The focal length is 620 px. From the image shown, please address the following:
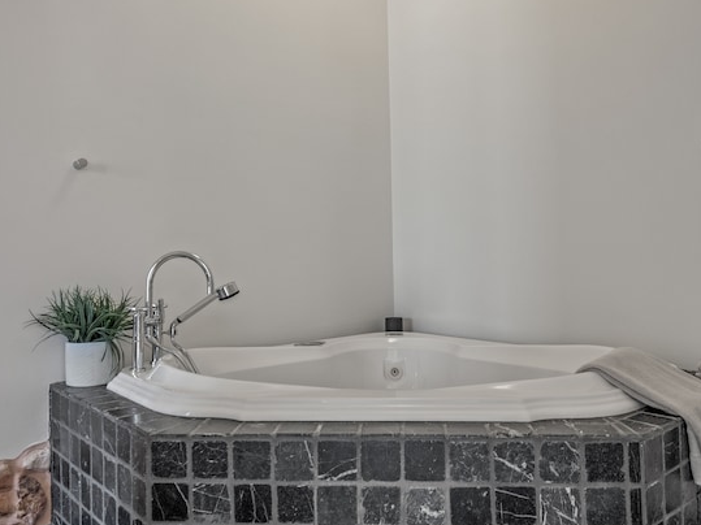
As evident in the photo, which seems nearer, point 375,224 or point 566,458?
point 566,458

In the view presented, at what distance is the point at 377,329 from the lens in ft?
9.51

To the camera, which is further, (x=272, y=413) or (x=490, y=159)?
(x=490, y=159)

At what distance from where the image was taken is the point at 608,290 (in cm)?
215

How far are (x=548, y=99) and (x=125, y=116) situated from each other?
5.06 ft

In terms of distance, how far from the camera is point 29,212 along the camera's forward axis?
1.95 meters

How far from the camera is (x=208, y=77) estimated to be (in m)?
2.37

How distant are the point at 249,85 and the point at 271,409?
1.53 meters

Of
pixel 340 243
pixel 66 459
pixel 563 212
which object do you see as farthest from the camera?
pixel 340 243

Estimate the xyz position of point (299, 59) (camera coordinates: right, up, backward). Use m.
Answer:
(-0.22, 0.87, -2.64)

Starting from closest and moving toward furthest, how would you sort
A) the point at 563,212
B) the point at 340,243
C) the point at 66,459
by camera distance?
the point at 66,459
the point at 563,212
the point at 340,243

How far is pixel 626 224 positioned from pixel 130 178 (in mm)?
1717

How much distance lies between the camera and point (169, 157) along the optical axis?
2.26 metres

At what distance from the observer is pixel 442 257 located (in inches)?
107

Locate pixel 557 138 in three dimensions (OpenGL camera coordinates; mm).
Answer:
(774, 465, -2286)

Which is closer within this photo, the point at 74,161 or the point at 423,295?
the point at 74,161

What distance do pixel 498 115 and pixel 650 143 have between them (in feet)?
2.11

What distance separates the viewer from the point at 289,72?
260 centimetres

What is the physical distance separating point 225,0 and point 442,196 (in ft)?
3.95

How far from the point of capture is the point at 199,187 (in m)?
2.33

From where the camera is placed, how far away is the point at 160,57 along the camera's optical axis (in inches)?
88.3

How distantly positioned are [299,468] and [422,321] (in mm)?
1600

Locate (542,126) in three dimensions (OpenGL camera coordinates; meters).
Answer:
(0.73, 0.52, -2.33)
